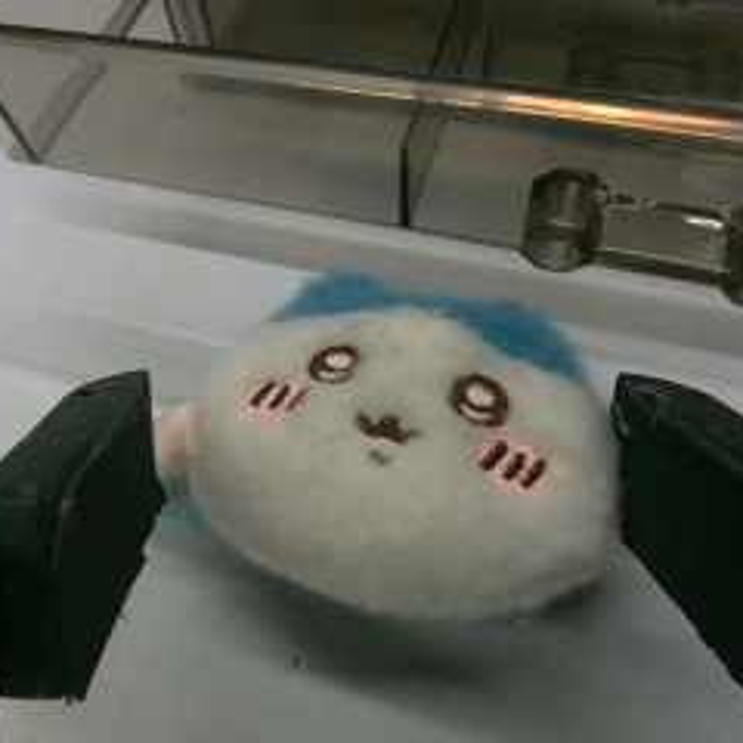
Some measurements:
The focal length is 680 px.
> With the drawer box located at <530, 140> as the goal, is the required motion of the plush toy to the left or to the right in the image? Return JSON.
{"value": "right"}
> Say whether the drawer box located at <530, 140> appears up or down from the plush toy in the image. Return JSON.
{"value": "up"}
> Would a 4 centimetres gap between the fingers be too small for the plush toy? Return JSON.
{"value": true}
